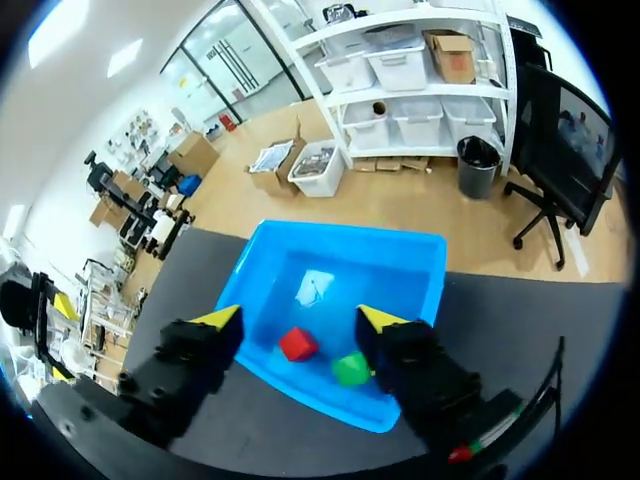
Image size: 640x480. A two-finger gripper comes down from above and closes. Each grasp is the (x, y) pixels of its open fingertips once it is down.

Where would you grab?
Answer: [[277, 336], [334, 355]]

